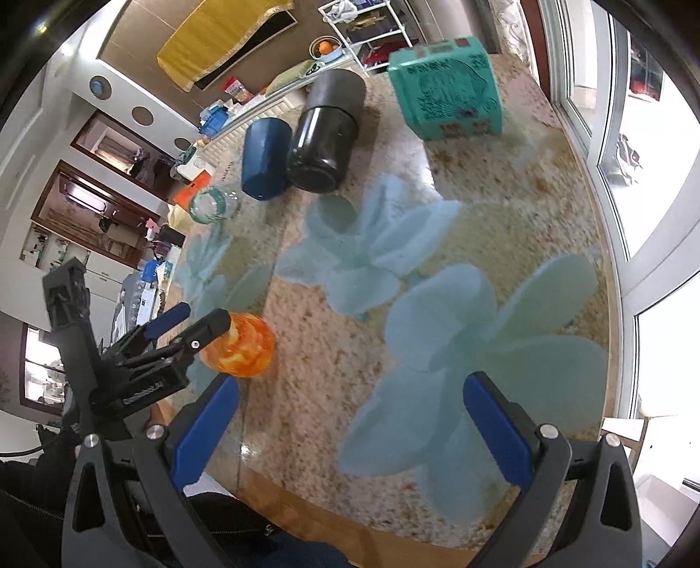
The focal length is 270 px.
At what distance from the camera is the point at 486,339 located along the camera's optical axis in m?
0.174

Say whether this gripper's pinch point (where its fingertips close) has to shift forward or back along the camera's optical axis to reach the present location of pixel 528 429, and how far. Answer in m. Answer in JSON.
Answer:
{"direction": "back", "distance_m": 0.065}

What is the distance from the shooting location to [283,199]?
13.25 inches

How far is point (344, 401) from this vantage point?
8.41 inches

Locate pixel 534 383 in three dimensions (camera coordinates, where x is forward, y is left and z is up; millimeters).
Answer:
(148, -125, -59)

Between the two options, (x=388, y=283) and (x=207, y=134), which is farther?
(x=207, y=134)

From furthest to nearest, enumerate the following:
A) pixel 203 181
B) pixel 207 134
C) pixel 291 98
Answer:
pixel 207 134 → pixel 291 98 → pixel 203 181

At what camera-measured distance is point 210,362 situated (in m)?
0.223

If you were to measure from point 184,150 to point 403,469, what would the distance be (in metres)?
3.462

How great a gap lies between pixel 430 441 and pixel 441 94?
0.278m

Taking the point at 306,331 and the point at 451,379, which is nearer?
the point at 451,379

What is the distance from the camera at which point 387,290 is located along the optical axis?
0.225 metres

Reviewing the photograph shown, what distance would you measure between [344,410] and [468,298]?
0.441 feet

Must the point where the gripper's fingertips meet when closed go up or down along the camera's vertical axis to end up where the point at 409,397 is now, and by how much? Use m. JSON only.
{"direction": "down", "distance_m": 0.039}

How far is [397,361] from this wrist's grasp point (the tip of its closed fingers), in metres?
0.082

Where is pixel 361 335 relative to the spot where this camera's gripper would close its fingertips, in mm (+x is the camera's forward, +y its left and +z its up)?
(95, -6, 4)

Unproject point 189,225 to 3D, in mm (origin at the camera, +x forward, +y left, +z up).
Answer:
(1069, 771, 340)

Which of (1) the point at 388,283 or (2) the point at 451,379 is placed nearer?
(2) the point at 451,379

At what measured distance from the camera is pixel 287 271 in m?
0.291

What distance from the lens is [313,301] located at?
26.0 centimetres

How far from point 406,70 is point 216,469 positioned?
19.05 inches

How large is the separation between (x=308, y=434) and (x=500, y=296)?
7.85 inches

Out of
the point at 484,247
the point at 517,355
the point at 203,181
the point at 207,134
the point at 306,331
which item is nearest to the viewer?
the point at 517,355

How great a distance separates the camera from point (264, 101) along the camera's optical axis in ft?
4.834

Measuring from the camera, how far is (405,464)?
173 mm

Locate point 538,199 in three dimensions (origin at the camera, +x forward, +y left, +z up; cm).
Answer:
(17.8, -15.8, 8.4)
